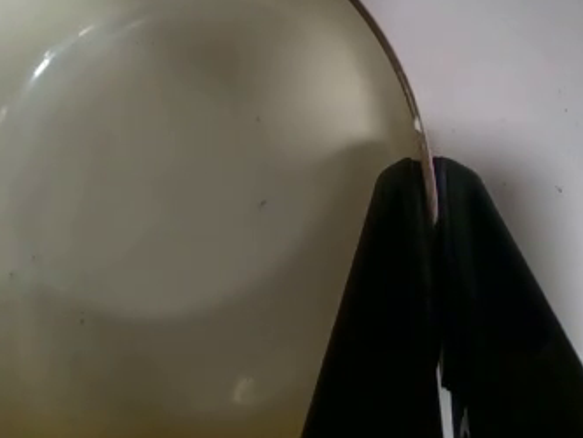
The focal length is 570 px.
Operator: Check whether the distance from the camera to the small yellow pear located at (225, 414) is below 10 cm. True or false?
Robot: This image doesn't seem to have a small yellow pear in it.
